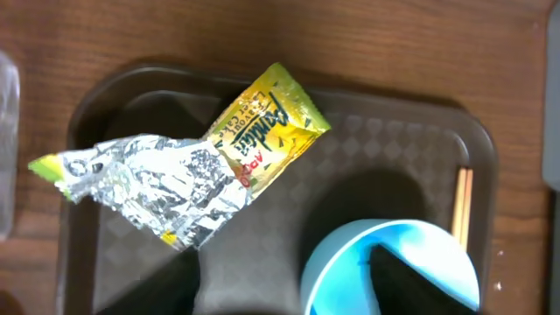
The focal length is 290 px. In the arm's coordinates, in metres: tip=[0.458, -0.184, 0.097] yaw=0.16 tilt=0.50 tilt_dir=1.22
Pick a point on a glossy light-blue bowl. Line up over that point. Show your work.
Glossy light-blue bowl: at (337, 287)
Going straight down, the gripper lands at: (241, 203)
Error right in the image ≈ 0.072 m
Error up in the image ≈ -0.066 m
Image right, in the arm's axes = (cos(yaw), sin(yaw)) = (cos(0.16), sin(0.16)) = (0.987, 0.159)
Image up, in the arm's axes = (-sin(yaw), cos(yaw)) = (-0.159, 0.987)
Move = error right · image right + error up · image up = 0.072 · (0.987, 0.159) + (-0.066) · (-0.159, 0.987) = (0.082, -0.054) m
New position = tip + move = (0.458, -0.184) + (0.082, -0.054) = (0.540, -0.238) m
Distance to move = √(0.082² + (-0.054)²) = 0.098 m
Lined up to begin with (within 0.02 m)? 0.098 ≥ 0.02, so no
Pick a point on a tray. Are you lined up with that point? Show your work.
Tray: at (376, 171)
Going straight down, the gripper lands at: (241, 203)
Error right in the image ≈ 0.103 m
Error up in the image ≈ 0.022 m
Image right, in the arm's axes = (cos(yaw), sin(yaw)) = (cos(0.16), sin(0.16)) = (0.987, 0.159)
Image up, in the arm's axes = (-sin(yaw), cos(yaw)) = (-0.159, 0.987)
Move = error right · image right + error up · image up = 0.103 · (0.987, 0.159) + 0.022 · (-0.159, 0.987) = (0.098, 0.038) m
New position = tip + move = (0.458, -0.184) + (0.098, 0.038) = (0.556, -0.146) m
Distance to move = √(0.098² + 0.038²) = 0.105 m
Lined up (within 0.02 m)? 0.105 ≥ 0.02, so no
